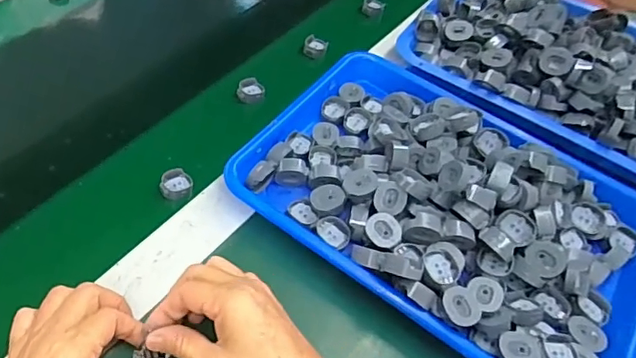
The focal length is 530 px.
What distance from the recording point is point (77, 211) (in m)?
0.442

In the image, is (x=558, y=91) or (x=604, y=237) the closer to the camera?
(x=604, y=237)

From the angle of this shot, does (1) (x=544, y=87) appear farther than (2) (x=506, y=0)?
No

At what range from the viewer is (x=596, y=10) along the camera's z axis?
68.6 centimetres

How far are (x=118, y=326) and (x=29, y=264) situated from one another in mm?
126

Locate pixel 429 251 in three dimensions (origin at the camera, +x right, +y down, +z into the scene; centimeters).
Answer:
(8.2, 5.6, 43.6)

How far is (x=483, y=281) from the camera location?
43.4 centimetres

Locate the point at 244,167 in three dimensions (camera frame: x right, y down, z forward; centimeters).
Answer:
(-6.6, -1.0, 46.1)

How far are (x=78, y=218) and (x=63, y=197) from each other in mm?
24

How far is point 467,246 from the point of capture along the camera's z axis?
446 millimetres

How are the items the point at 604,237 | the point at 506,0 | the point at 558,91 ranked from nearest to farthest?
1. the point at 604,237
2. the point at 558,91
3. the point at 506,0

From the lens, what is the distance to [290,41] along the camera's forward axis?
0.646 metres

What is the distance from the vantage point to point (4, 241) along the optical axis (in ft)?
1.347

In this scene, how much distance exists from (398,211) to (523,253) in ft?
0.324

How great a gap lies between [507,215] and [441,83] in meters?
0.184

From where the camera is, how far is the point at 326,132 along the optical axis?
0.518 meters

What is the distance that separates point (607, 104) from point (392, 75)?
19.9 centimetres

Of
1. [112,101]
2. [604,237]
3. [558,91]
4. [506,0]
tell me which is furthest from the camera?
[112,101]

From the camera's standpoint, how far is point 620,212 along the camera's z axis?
0.539 metres

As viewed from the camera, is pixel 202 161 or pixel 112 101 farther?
pixel 112 101

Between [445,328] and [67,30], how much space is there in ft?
2.351

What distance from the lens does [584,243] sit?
0.494 meters

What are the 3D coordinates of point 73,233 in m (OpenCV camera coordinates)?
(-0.212, 0.048, 0.434)
